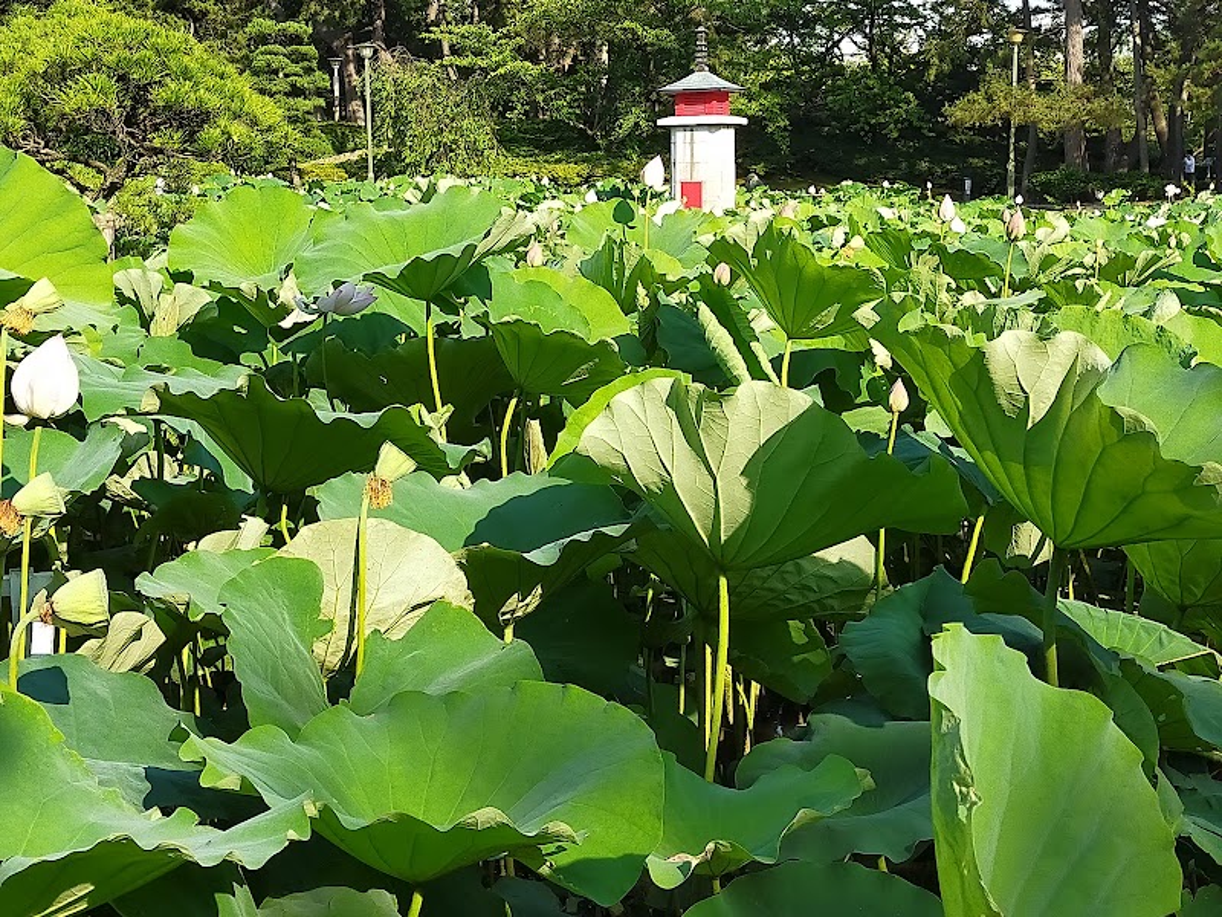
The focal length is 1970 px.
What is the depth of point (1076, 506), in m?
2.591
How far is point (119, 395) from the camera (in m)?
3.323
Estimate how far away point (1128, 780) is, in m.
2.030
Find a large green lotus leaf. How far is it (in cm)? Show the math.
Location: (472, 783)
Edges: (184, 751), (660, 797)
Span in the image = sqrt((660 - 184)**2 + (797 - 751)**2) = 478 px
True span ~ 55.2 cm
Depth = focal length * true span / span in the image = 1970 * 55.2 / 478 = 227.5 cm
